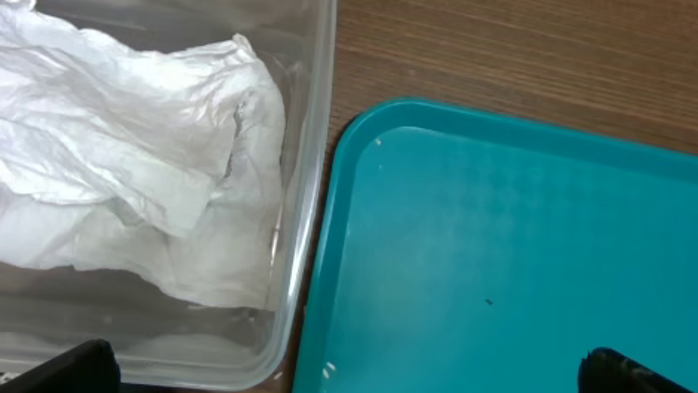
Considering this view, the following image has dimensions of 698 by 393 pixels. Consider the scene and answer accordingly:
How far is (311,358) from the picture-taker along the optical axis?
0.280 meters

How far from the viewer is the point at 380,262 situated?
294mm

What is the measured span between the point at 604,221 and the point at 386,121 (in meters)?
0.160

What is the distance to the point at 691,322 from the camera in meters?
0.316

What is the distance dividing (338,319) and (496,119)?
0.157m

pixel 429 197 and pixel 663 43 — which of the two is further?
pixel 663 43

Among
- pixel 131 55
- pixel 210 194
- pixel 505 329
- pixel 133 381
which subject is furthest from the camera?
pixel 505 329

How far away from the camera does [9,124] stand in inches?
8.91

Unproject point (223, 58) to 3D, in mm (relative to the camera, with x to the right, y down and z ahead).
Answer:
(-70, -77, 272)

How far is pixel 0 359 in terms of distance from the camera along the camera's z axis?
17.7cm

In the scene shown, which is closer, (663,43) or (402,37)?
(402,37)

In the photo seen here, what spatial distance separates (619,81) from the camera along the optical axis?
334 millimetres

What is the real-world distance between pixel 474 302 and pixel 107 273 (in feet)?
0.708

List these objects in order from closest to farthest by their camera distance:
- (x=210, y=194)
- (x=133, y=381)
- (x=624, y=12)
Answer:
1. (x=133, y=381)
2. (x=210, y=194)
3. (x=624, y=12)

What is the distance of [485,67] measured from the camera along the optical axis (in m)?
0.322

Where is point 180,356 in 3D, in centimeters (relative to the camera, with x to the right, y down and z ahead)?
(-8.7, 8.3, 25.0)

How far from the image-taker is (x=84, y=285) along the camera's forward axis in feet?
0.883

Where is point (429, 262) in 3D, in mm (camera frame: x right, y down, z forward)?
(50, 41, 298)

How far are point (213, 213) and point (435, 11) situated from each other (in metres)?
0.196

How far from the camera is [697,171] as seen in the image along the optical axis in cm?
32.3

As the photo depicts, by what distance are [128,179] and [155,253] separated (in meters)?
0.058

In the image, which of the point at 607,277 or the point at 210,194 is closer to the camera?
the point at 210,194

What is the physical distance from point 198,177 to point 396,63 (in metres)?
0.155
